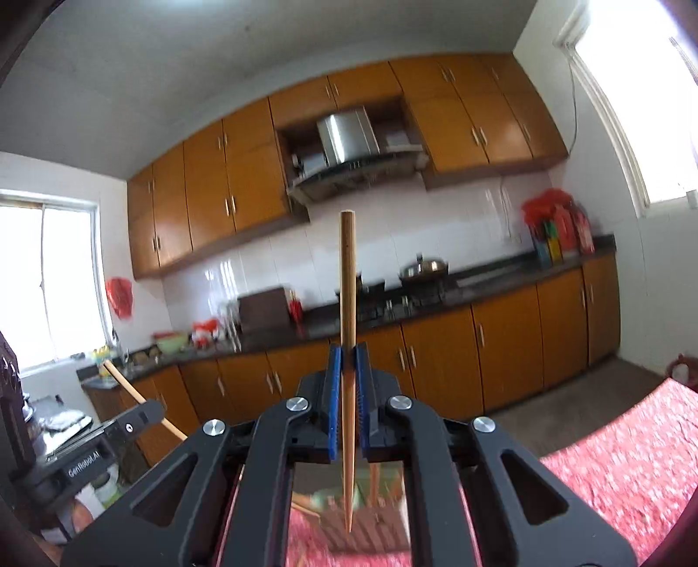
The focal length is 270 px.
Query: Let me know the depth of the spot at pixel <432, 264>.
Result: About 145.0 cm
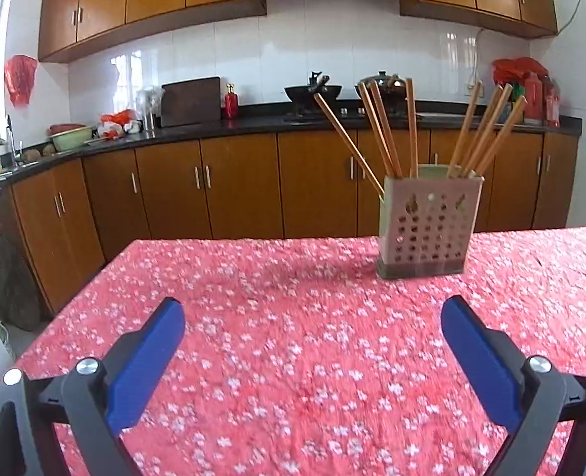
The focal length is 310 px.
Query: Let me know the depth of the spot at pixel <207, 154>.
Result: About 142.3 cm
